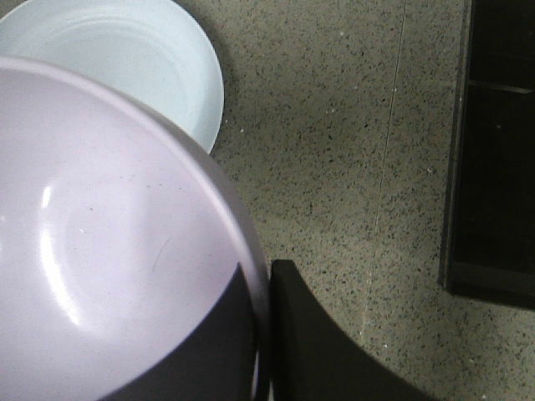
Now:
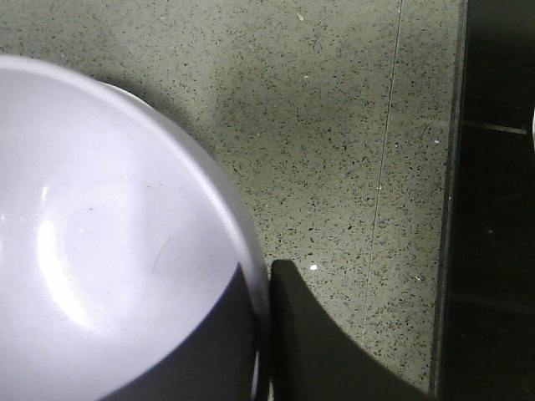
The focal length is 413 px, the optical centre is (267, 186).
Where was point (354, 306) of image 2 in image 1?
[369, 193]
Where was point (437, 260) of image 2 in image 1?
[448, 153]
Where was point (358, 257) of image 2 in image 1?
[373, 151]
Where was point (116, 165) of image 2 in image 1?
moved
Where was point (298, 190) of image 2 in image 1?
[317, 91]
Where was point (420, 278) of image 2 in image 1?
[432, 169]
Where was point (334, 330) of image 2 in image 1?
on the gripper
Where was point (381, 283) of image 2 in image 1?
[395, 173]
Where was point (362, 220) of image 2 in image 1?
[378, 118]
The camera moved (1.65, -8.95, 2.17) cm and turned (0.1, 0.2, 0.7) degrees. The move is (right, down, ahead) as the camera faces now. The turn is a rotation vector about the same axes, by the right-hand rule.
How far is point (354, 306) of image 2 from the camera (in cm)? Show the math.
In image 1: (369, 193)
Lens distortion: small
Corrected for the turn = (369, 193) rotated by (-0.1, -0.2, -0.7) degrees = (368, 192)
Disparity in y = 192 - 306 = -114 px
Pixels from centre = 192 - 186 = 6 px
Depth = (focal length * move down - pixels from centre * move ahead) / disparity = (413 * (-8.95) - 6 * 2.17) / (-114) = (-3696.35 - 13.02) / (-114) = -3709.37 / (-114) = 32.5 cm
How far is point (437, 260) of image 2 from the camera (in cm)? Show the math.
In image 1: (448, 153)
Lens distortion: small
Corrected for the turn = (448, 153) rotated by (-0.1, -0.2, -0.7) degrees = (446, 152)
Disparity in y = 152 - 260 = -108 px
Pixels from centre = 152 - 186 = -34 px
Depth = (focal length * move down - pixels from centre * move ahead) / disparity = (413 * (-8.95) - (-34) * 2.17) / (-108) = (-3696.35 - (-73.78)) / (-108) = -3622.57 / (-108) = 33.5 cm
